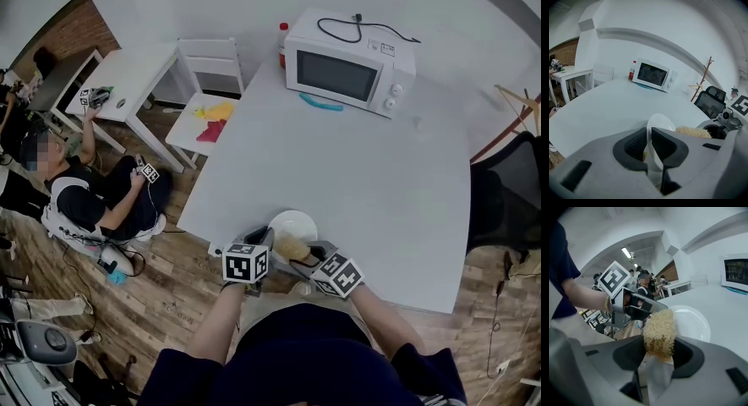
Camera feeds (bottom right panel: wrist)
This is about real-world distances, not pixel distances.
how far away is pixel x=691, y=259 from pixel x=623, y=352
approximately 161.2 cm
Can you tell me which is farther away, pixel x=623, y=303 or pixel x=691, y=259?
pixel x=691, y=259
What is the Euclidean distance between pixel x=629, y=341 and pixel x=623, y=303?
approximately 7.9 cm
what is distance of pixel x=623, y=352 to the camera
approximately 5.2 cm
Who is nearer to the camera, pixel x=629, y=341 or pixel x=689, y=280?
pixel x=629, y=341
